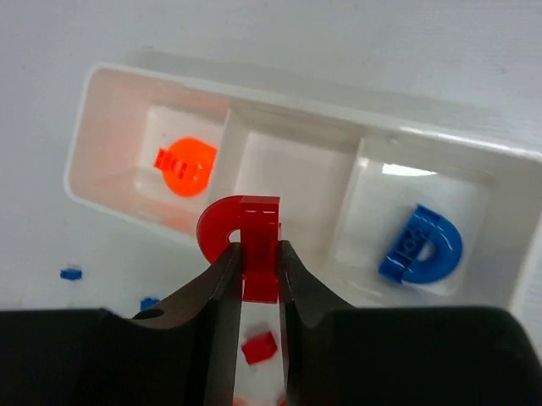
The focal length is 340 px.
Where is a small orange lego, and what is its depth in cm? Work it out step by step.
Pixel: (185, 164)
Edges: (174, 192), (192, 138)
Apparent size = √((192 − 174)² + (192 − 138)²) = 57 px
True size ≈ 4.5 cm
Distance from the camera = focal length × true size / apparent size = 340 × 4.5 / 57 = 26.8 cm
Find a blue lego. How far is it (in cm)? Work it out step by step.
Pixel: (428, 228)
Edges: (407, 282), (446, 219)
Apparent size = √((446 − 407)² + (282 − 219)²) = 74 px
True size ≈ 4.5 cm
Distance from the camera = focal length × true size / apparent size = 340 × 4.5 / 74 = 20.7 cm
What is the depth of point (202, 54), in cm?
26.9
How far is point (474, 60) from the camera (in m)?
0.209
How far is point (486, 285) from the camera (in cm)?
18.2
